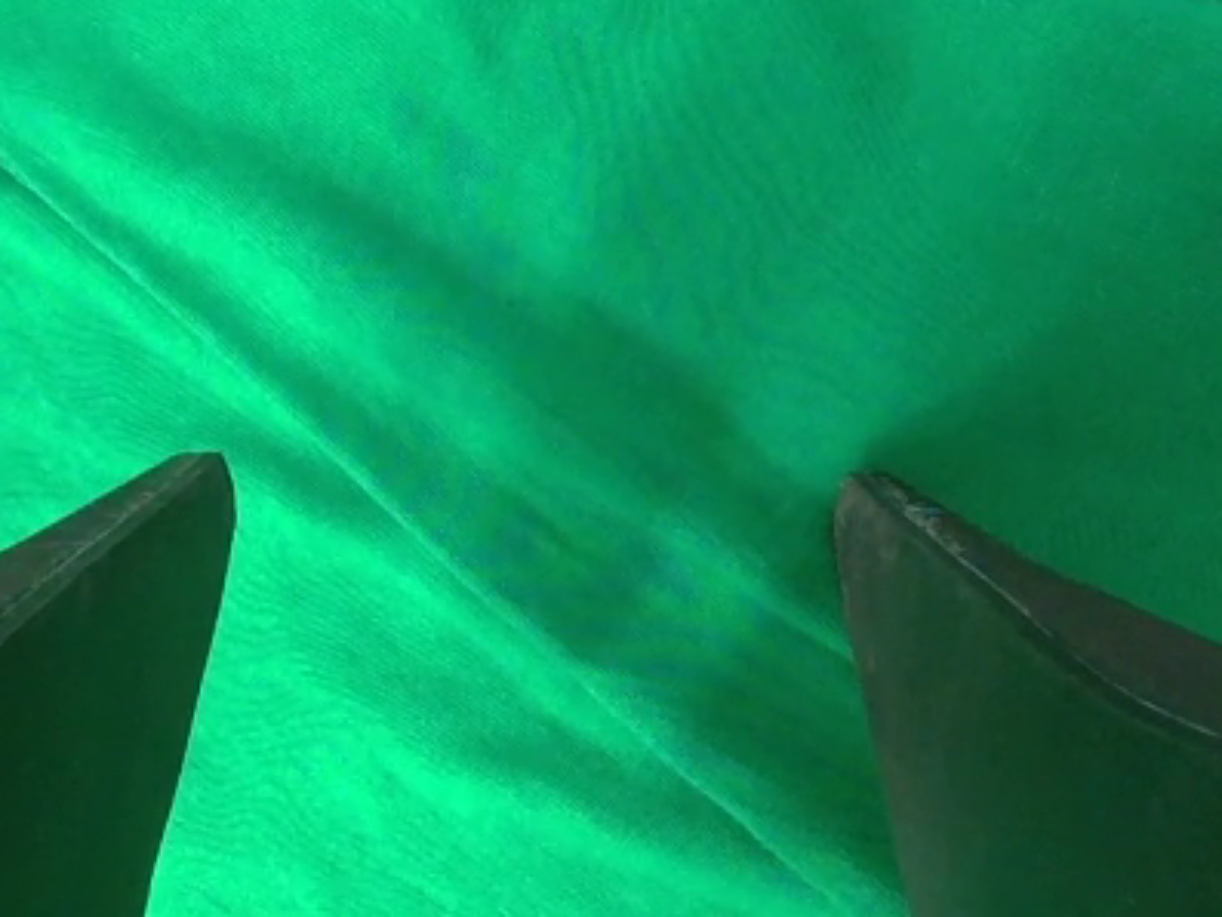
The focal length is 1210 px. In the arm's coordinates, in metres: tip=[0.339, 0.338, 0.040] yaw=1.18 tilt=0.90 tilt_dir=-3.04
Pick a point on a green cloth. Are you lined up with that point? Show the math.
Green cloth: at (561, 93)
Where the gripper would land if lowered straight down: (601, 474)
Gap right in the picture ≈ -0.005 m
Gap up in the picture ≈ 0.052 m
Picture right, in the arm's axes = (cos(yaw), sin(yaw)) = (cos(1.18), sin(1.18)) = (0.381, 0.925)
Picture up, in the arm's axes = (-sin(yaw), cos(yaw)) = (-0.925, 0.381)
Move = gap right × picture right + gap up × picture up = -0.005 × (0.381, 0.925) + 0.052 × (-0.925, 0.381) = (-0.050, 0.015) m
Goal = tip + move = (0.339, 0.338) + (-0.050, 0.015) = (0.289, 0.353) m
Length of the move = √((-0.050)² + 0.015²) = 0.052 m
Lined up (within 0.02 m)? 0.052 ≥ 0.02, so no
